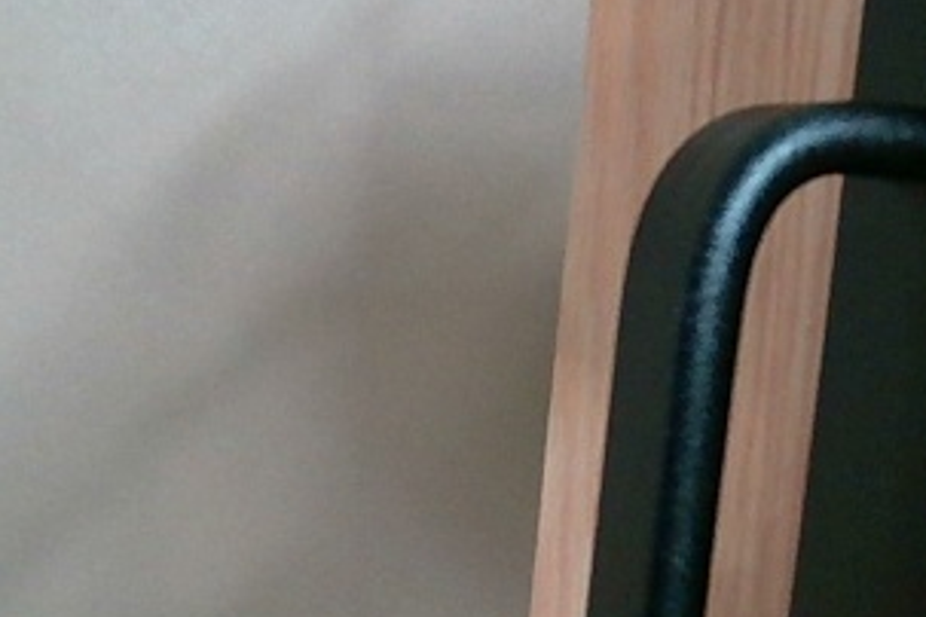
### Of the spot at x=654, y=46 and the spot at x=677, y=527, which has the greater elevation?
The spot at x=677, y=527.

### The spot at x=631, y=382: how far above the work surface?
10 inches.

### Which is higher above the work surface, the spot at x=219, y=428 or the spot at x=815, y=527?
The spot at x=815, y=527.

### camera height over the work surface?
14 inches.

